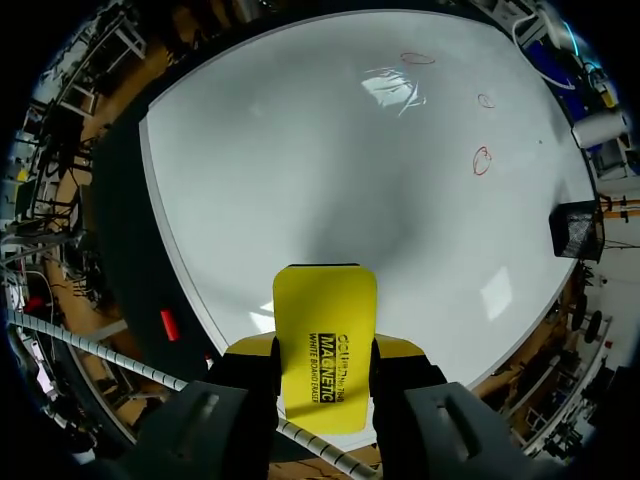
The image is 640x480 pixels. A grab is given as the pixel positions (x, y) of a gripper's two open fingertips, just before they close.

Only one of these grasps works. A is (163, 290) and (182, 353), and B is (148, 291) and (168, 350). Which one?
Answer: A

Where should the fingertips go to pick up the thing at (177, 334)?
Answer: [[163, 301], [179, 344]]

